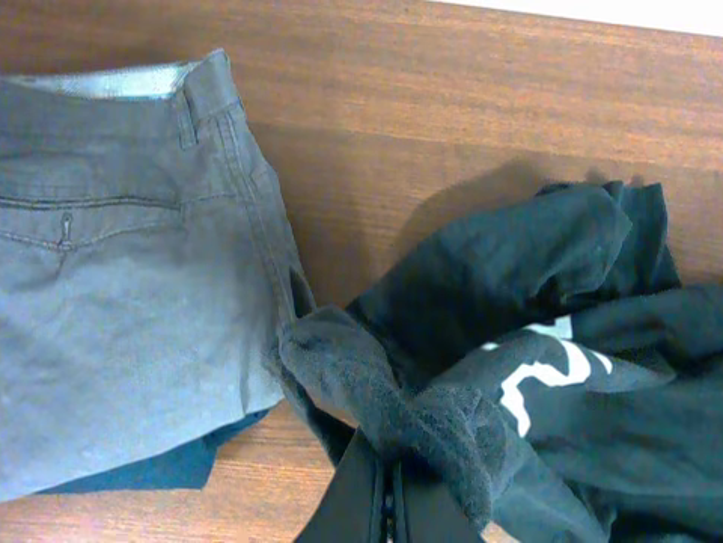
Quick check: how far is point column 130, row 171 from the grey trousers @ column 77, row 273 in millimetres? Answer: 76 millimetres.
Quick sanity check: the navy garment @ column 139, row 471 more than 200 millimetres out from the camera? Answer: Yes.
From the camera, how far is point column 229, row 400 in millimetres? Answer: 309 millimetres.
